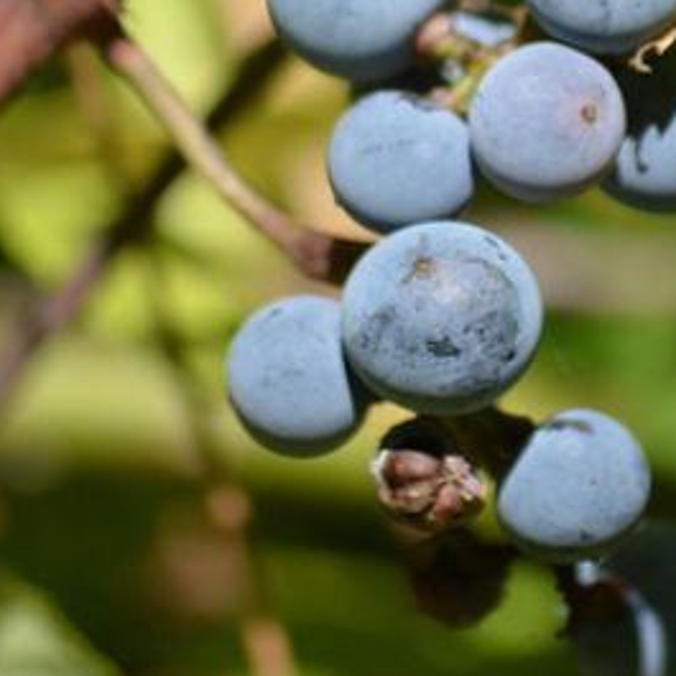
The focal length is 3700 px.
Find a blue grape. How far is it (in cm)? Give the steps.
Location: (442, 317)
Edge pixels: (343, 327), (542, 307)
Size in pixels = sqrt((542 - 343)^2 + (327 - 307)^2) = 200 px
Actual size ≈ 1.1 cm
Distance = focal length * actual size / size in pixels = 3700 * 1.1 / 200 = 20.4 cm
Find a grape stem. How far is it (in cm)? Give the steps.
Location: (223, 169)
Edge pixels: (103, 42), (340, 281)
Size in pixels = sqrt((340 - 103)^2 + (281 - 42)^2) = 337 px
Actual size ≈ 2.1 cm
Distance = focal length * actual size / size in pixels = 3700 * 2.1 / 337 = 23.1 cm
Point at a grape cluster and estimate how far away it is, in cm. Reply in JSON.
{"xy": [519, 144], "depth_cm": 21.1}
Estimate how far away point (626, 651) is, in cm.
23.8
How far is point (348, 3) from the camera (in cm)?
21.9
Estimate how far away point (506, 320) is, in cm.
21.1
